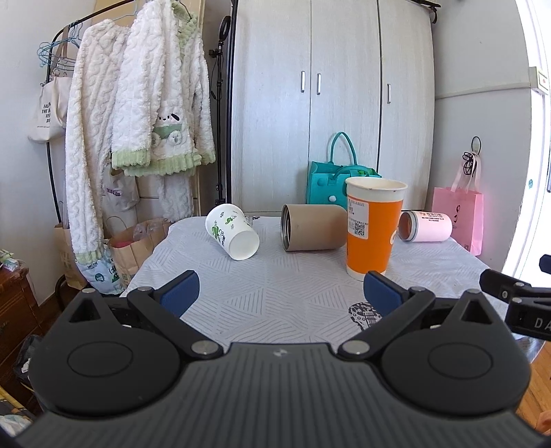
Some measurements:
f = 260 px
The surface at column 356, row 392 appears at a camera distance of 0.043 metres.
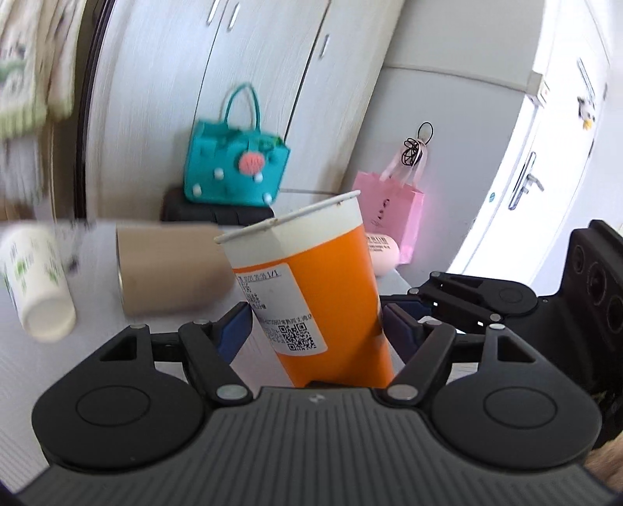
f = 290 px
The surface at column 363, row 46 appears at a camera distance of 0.966 metres.
